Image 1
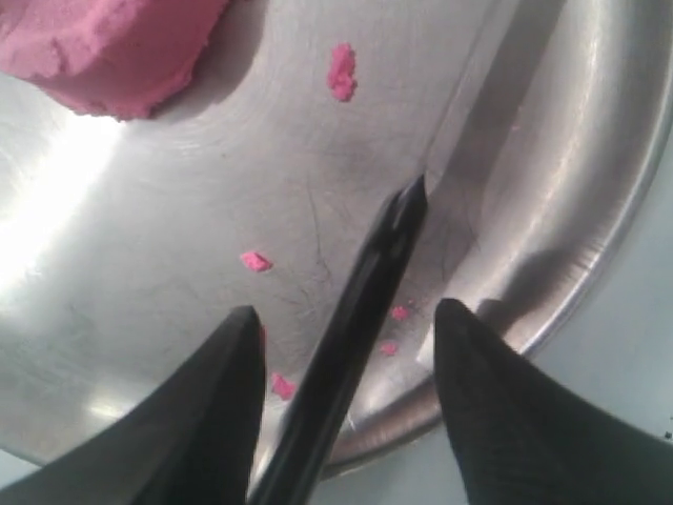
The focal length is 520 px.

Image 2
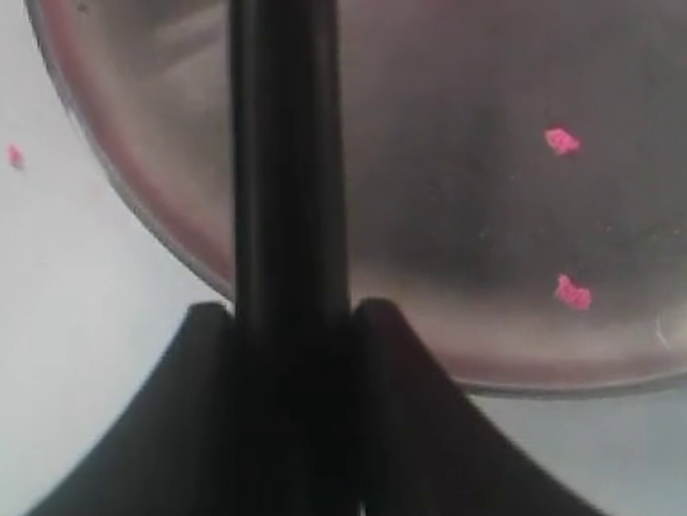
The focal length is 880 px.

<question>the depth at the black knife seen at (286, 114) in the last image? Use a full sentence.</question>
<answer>The depth of the black knife seen at (286, 114) in the last image is 0.103 m.</answer>
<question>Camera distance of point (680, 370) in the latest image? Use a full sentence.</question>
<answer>Seen from the camera, point (680, 370) in the latest image lies at a depth of 0.223 m.</answer>
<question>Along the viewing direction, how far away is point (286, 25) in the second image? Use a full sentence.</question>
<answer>Along the camera's viewing axis, point (286, 25) in the second image is 0.103 m out.</answer>
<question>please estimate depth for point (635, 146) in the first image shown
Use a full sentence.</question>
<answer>From where the picture was taken, point (635, 146) in the first image shown is about 0.129 m away.</answer>
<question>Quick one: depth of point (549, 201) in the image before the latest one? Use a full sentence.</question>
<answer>The camera is separated from point (549, 201) in the image before the latest one by 0.133 m.</answer>
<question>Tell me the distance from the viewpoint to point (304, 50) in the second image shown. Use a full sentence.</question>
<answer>The depth of point (304, 50) in the second image shown is 0.103 m.</answer>
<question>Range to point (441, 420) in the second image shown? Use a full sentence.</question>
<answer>In camera coordinates, point (441, 420) in the second image shown has a depth of 0.092 m.</answer>
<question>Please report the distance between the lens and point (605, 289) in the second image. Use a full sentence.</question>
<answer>The camera is separated from point (605, 289) in the second image by 0.225 m.</answer>
